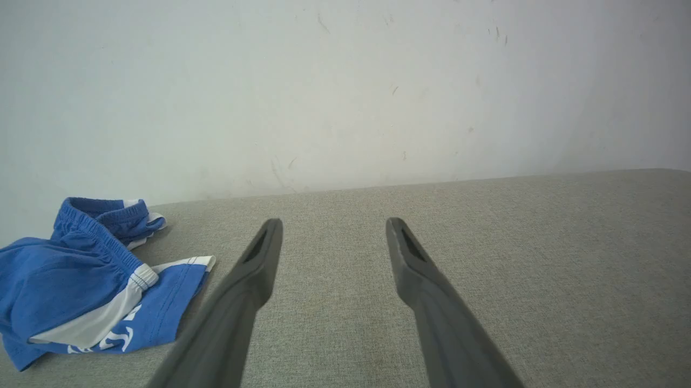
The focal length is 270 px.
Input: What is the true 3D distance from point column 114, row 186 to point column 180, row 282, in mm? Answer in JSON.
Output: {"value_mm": 461}
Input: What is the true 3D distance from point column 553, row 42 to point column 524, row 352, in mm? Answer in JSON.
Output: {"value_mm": 489}
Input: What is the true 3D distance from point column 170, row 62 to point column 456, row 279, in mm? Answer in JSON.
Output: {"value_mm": 517}
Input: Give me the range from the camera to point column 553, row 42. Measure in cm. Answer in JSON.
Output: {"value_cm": 43.0}
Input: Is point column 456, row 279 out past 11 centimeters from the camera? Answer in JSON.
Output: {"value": true}
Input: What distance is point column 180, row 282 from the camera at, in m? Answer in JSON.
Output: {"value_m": 0.261}
